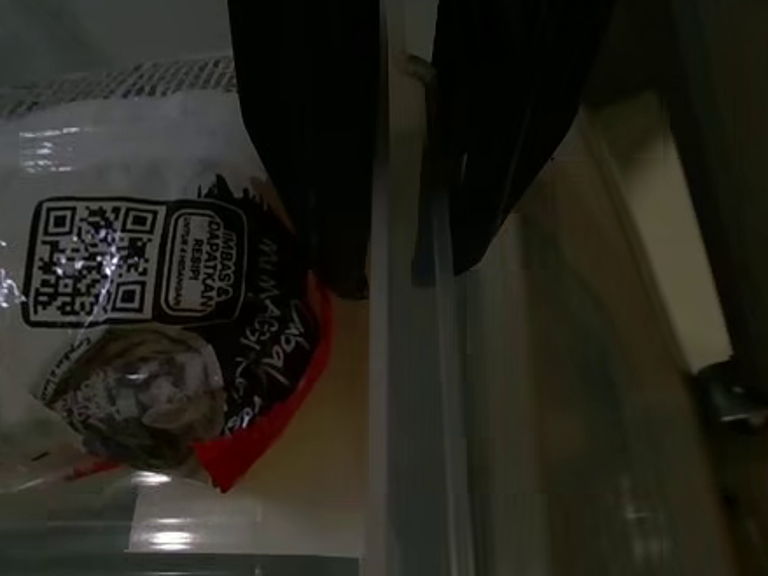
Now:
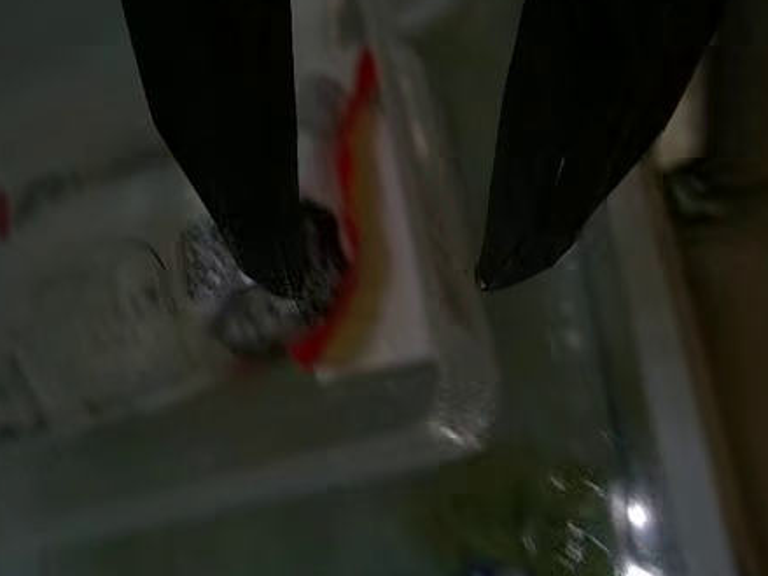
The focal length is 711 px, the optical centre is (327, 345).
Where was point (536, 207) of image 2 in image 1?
on the gripper
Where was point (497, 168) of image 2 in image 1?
on the gripper
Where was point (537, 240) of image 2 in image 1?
on the gripper
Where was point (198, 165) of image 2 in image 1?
on the gripper
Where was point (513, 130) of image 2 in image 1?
on the gripper
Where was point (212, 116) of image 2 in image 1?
on the gripper
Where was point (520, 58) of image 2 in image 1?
on the gripper
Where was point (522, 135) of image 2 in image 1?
on the gripper
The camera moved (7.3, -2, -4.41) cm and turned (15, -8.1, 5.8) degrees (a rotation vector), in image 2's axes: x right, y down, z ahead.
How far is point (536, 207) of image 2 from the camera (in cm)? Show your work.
In image 1: it moves with the camera, so can't triangulate
Depth: about 8.8 cm
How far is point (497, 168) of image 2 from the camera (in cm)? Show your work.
In image 1: it moves with the camera, so can't triangulate
Depth: about 9.5 cm
